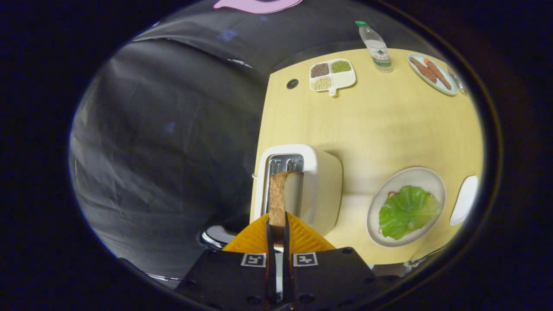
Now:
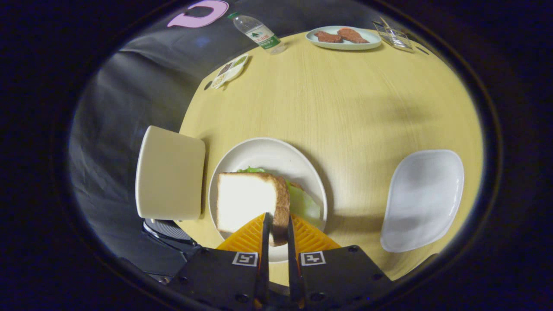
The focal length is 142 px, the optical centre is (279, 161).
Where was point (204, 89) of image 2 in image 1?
[288, 87]
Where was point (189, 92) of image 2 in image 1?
[252, 87]
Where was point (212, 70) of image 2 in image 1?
[280, 65]
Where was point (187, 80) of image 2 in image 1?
[248, 74]
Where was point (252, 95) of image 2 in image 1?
[387, 117]
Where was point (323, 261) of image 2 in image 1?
on the gripper
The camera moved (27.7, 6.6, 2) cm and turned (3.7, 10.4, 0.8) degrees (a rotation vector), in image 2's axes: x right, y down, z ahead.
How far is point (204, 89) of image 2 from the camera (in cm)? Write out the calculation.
Match in image 1: (288, 87)
Lens distortion: too large to triangulate
Depth ≈ 49.6 cm
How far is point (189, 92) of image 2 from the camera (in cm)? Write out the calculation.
Match in image 1: (252, 87)
Lens distortion: too large to triangulate
Depth ≈ 63.0 cm
